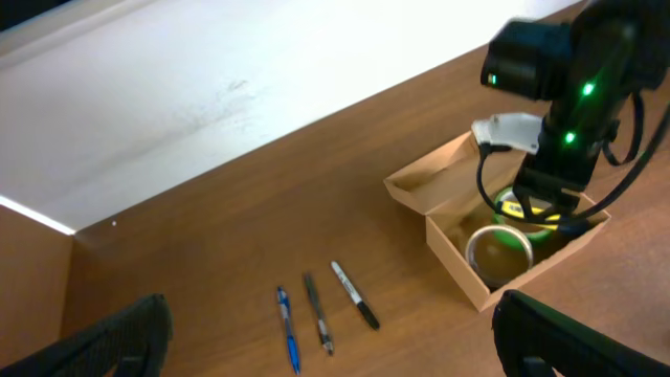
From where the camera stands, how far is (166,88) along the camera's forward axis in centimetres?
61.5

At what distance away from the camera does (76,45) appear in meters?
0.517

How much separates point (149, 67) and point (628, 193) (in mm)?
818

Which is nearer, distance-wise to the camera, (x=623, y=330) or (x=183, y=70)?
(x=623, y=330)

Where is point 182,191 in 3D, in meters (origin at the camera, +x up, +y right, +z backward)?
(-0.005, -0.352, -0.779)

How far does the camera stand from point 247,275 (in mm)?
624

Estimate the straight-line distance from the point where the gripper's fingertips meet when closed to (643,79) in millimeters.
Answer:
313

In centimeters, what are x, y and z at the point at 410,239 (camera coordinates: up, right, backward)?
(-8.7, 13.0, -58.7)

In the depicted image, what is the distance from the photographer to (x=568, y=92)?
307mm

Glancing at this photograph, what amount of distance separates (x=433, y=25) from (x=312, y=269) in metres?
0.559

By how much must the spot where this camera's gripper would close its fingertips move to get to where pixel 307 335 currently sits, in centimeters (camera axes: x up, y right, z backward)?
(-20.0, -4.4, -44.6)

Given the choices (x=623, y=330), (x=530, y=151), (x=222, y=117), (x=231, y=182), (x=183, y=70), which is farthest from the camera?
(x=231, y=182)

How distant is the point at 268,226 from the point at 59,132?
41.1cm

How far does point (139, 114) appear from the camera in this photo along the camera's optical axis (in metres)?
0.634

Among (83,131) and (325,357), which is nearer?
(325,357)

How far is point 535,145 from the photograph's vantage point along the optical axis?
384 millimetres

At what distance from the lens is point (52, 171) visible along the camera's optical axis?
0.658 m

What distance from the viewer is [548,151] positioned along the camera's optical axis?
1.203 feet

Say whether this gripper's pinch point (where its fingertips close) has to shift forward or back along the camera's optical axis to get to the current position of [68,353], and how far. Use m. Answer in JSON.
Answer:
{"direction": "back", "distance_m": 0.033}

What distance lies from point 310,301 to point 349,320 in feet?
0.244

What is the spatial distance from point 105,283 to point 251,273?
328 millimetres

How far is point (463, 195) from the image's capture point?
0.514m

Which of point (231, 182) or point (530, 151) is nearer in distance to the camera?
point (530, 151)

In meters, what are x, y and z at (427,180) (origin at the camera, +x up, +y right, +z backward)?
(0.015, 0.168, -0.620)

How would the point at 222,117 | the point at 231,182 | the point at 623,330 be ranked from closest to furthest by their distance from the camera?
the point at 623,330, the point at 222,117, the point at 231,182

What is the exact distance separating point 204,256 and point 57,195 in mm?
344

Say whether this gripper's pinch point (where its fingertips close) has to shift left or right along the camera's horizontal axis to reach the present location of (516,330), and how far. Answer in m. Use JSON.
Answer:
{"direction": "right", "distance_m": 0.046}
